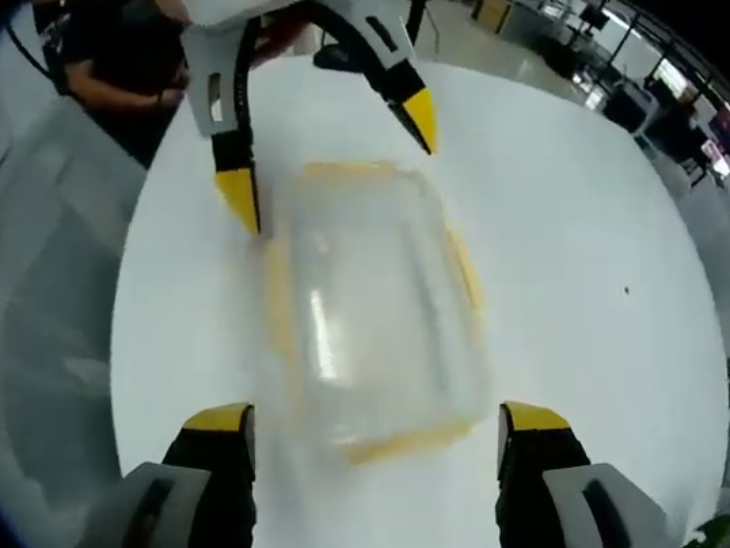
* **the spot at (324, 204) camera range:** 25.9 centimeters
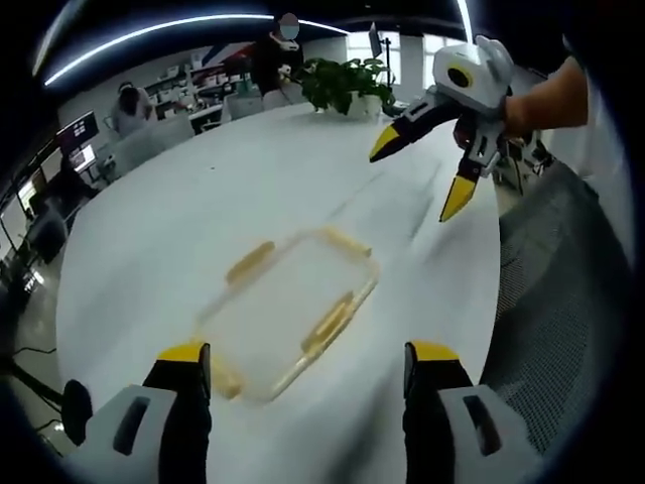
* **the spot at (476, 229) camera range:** 25.7 centimeters
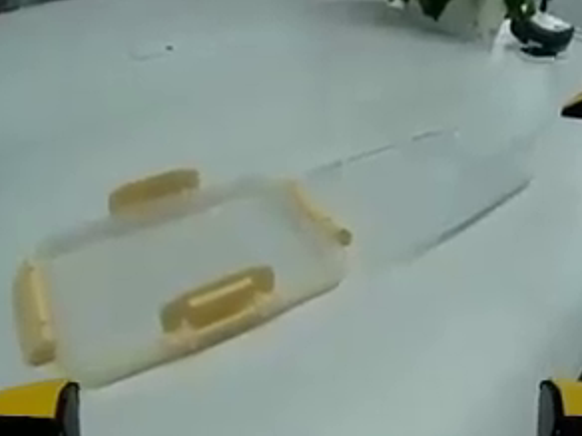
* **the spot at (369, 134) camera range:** 39.3 centimeters
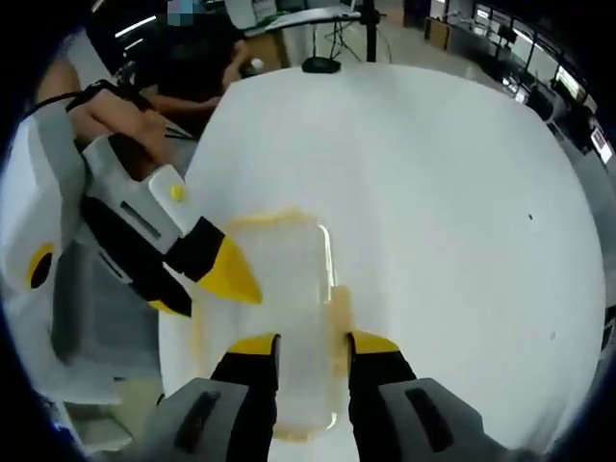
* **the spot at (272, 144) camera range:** 28.9 centimeters
